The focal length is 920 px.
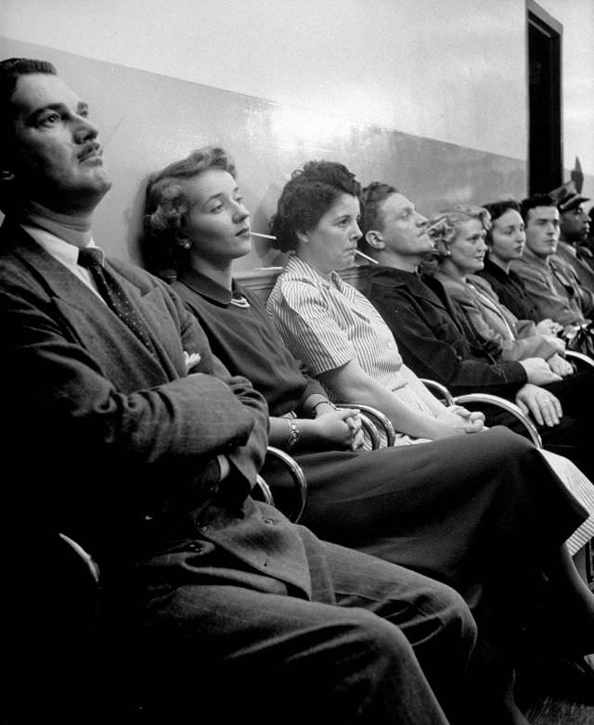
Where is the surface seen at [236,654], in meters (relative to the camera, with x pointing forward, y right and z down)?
(1.42, -0.09, 0.45)

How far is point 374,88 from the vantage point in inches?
155

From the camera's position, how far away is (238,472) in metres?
1.63

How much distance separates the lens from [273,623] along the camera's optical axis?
1.42 meters

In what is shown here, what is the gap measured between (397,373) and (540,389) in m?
0.66

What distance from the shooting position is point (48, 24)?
219 cm

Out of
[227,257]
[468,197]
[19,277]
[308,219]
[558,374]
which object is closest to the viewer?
[19,277]

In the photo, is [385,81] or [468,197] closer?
[385,81]

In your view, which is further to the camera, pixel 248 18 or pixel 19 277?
pixel 248 18

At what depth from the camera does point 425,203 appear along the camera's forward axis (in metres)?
4.47

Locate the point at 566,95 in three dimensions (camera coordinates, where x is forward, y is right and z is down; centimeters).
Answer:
(756, 222, -221)

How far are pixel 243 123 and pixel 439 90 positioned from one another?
6.57 feet

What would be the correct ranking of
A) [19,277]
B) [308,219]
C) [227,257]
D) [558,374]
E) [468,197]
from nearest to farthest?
[19,277] < [227,257] < [308,219] < [558,374] < [468,197]

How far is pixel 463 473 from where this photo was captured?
2092 millimetres

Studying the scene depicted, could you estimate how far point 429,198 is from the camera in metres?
4.51

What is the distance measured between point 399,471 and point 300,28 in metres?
1.92

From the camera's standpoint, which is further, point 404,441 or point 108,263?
point 404,441

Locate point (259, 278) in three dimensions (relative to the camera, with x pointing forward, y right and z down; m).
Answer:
(2.85, -0.12, -0.26)

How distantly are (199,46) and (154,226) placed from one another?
2.24 ft

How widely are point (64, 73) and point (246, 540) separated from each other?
1.30 m

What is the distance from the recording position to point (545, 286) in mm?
4730

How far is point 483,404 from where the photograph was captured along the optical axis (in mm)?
3248

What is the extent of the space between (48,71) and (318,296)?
3.95 ft
